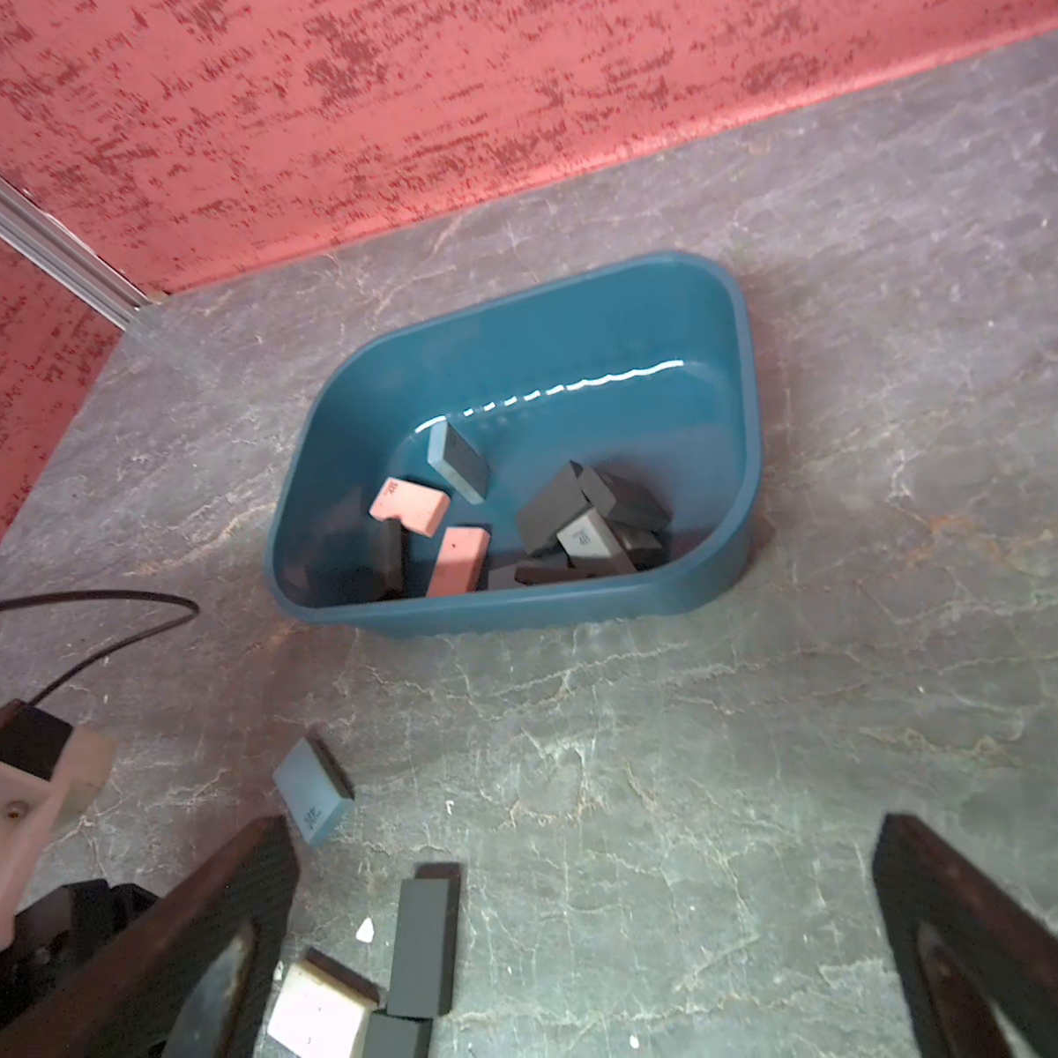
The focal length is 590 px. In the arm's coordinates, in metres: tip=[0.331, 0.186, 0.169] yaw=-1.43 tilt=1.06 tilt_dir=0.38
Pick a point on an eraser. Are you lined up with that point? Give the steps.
Eraser: at (314, 791)
Where the gripper would land, going straight down: (749, 888)
Gap right in the image ≈ -0.204 m
Gap up in the image ≈ 0.039 m
Image right, in the arm's axes = (cos(yaw), sin(yaw)) = (cos(-1.43), sin(-1.43)) = (0.140, -0.990)
Image up, in the arm's axes = (-sin(yaw), cos(yaw)) = (0.990, 0.140)
Move = gap right * image right + gap up * image up = -0.204 * (0.140, -0.990) + 0.039 * (0.990, 0.140) = (0.010, 0.207) m
Goal = tip + move = (0.331, 0.186) + (0.010, 0.207) = (0.341, 0.393) m
Distance to move = sqrt(0.010^2 + 0.207^2) = 0.207 m
Lined up (within 0.02 m)? 0.207 >= 0.02, so no
